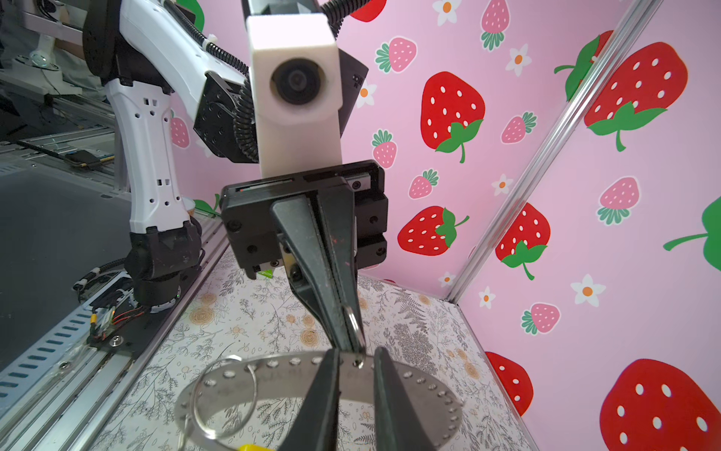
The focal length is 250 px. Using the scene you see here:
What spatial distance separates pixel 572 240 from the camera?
1.944ft

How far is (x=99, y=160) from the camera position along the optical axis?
693 mm

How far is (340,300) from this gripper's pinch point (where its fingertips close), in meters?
0.025

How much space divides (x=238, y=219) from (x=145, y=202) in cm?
32.4

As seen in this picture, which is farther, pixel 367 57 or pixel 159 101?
pixel 367 57

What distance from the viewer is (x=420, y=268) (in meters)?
0.853

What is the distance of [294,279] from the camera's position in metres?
0.158

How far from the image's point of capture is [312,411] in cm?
6.5

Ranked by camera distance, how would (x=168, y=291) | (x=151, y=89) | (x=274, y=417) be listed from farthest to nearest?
(x=168, y=291) → (x=274, y=417) → (x=151, y=89)

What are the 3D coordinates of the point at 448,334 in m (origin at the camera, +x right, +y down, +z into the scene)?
(0.255, 0.296, 0.697)

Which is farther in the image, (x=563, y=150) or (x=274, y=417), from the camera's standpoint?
(x=563, y=150)

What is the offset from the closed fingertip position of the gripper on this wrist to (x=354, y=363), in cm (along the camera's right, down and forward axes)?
(0.0, 0.2, 0.5)

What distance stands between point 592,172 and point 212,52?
2.583ft

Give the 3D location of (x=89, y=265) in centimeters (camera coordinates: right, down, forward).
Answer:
(-47.9, 7.7, 45.2)

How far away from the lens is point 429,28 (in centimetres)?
58.2

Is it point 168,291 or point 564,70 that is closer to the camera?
point 168,291

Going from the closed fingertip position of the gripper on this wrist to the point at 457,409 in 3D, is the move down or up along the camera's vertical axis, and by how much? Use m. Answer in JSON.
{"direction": "down", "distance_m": 0.020}

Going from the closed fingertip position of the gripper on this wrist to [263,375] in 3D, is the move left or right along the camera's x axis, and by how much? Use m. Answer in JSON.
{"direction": "left", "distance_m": 0.032}

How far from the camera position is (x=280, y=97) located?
0.106m

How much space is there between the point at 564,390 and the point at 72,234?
102.6cm

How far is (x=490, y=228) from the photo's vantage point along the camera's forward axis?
798 mm

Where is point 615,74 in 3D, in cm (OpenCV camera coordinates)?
(62.8, -33.0, 61.0)

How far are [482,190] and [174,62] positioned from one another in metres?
0.754

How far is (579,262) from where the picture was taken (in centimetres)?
56.6

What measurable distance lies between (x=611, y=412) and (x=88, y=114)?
1.637m

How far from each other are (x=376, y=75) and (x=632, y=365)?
0.733 m

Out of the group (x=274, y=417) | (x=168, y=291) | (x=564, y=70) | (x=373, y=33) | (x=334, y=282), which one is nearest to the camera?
(x=334, y=282)
